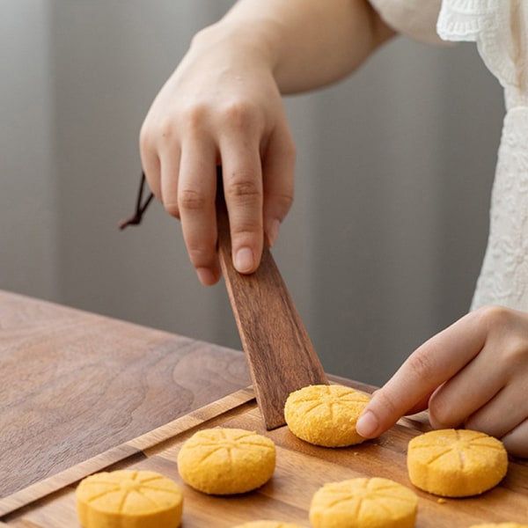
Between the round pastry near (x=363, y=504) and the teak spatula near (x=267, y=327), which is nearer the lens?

the round pastry

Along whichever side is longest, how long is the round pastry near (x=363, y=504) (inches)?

around 2.0 inches

